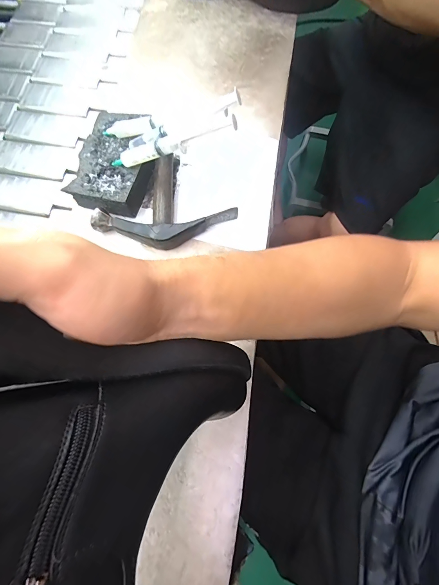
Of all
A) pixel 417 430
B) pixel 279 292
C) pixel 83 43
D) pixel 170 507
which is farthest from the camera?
pixel 83 43

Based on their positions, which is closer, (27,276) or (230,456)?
(27,276)

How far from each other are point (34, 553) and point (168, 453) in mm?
78

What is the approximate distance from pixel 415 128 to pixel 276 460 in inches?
29.98

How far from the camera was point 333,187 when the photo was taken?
754 millimetres

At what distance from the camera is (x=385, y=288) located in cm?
25.3

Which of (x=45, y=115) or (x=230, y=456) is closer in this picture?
(x=230, y=456)

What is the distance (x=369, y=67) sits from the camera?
63.0cm

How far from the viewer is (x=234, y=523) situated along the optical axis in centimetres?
27.0

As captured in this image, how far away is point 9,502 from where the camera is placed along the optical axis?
0.108 metres

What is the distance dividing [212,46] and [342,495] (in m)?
0.664

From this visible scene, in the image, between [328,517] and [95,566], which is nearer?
[95,566]

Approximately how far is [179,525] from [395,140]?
0.853m

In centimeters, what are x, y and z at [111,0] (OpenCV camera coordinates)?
(-21.9, -59.5, 58.1)

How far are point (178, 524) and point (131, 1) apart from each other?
0.869m

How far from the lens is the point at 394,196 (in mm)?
719

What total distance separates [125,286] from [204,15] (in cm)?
56.5

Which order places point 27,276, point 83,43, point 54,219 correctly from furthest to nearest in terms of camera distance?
1. point 83,43
2. point 54,219
3. point 27,276

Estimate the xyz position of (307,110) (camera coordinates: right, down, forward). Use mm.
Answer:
(248, -516, 807)

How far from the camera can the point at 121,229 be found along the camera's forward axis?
33.6cm

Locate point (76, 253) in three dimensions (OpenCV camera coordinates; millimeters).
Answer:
(-64, -17, 128)

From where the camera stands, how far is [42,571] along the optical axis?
110mm

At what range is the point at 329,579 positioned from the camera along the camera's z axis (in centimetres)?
33.2
